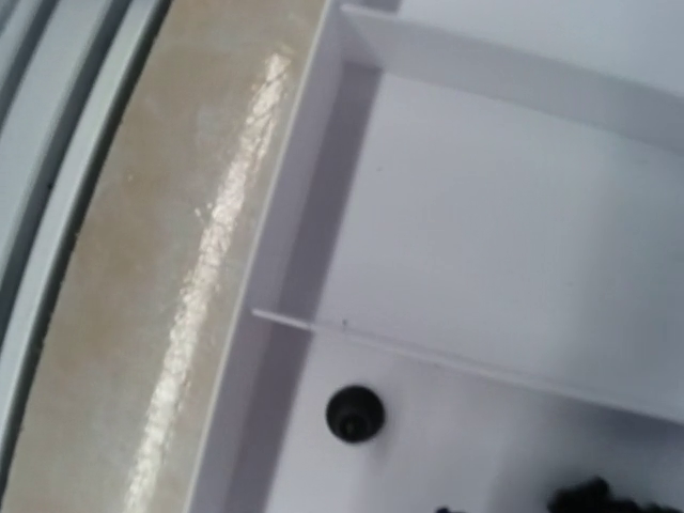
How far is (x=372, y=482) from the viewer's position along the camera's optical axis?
14.6cm

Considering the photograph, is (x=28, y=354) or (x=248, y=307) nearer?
(x=248, y=307)

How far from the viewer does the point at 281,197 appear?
13.2 cm

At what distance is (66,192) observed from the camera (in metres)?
0.164

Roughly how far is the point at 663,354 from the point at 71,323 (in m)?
0.180

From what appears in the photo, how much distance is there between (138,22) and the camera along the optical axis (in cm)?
17.0

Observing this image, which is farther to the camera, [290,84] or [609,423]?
[290,84]

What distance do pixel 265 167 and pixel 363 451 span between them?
3.44 inches

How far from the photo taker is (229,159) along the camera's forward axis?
0.533 ft

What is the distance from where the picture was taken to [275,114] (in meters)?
0.164

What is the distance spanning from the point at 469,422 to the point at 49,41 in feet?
0.610

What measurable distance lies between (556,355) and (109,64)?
0.167 meters

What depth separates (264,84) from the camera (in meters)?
0.165

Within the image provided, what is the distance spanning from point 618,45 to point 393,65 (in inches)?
2.95

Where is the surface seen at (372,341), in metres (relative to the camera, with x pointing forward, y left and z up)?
(0.138, -0.009, -0.022)

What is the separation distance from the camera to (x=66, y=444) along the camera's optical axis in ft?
0.506

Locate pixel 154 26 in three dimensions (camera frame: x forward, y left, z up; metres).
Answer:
(0.173, 0.062, 0.079)

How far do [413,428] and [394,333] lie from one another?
1.06 inches

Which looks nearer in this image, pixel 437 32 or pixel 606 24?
pixel 437 32

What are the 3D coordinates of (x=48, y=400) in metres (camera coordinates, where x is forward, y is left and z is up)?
(0.156, 0.090, -0.045)

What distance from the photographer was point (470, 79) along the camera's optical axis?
152 mm
